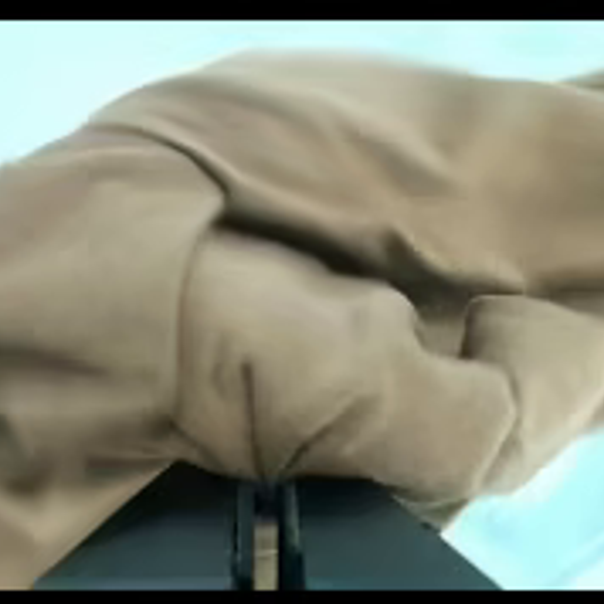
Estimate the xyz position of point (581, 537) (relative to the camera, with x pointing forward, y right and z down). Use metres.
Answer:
(0.508, 0.174, 0.147)

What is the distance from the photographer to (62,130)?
219mm

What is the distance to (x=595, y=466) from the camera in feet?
1.63

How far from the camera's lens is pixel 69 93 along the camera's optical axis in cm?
21.7

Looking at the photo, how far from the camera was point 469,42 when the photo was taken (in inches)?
12.66

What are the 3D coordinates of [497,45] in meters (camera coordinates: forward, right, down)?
(0.333, 0.079, -0.103)

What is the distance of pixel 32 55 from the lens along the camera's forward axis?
206 millimetres

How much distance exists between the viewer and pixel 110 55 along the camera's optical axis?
0.22 metres

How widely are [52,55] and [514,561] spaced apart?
14.77 inches

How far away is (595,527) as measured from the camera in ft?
1.70

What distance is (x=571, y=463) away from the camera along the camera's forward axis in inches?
18.76

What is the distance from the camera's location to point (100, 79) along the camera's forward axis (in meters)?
0.22

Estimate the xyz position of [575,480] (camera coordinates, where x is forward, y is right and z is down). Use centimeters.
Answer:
(48.4, 16.1, 10.5)
